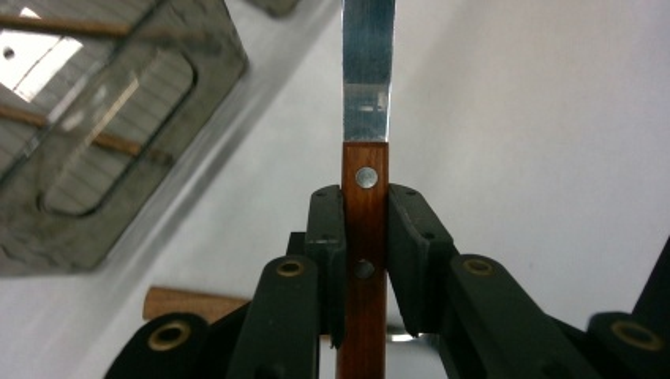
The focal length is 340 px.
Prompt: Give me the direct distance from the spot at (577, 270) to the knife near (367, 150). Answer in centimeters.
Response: 15.1 centimeters

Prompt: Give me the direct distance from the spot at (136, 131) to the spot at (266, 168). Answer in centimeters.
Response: 7.8 centimeters

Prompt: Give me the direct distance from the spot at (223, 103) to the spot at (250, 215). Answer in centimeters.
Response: 6.9 centimeters

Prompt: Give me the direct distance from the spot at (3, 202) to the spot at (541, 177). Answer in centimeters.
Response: 23.4 centimeters

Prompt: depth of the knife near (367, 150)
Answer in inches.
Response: 3.6 inches

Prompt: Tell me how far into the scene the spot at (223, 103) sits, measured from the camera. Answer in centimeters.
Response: 19.9 centimeters

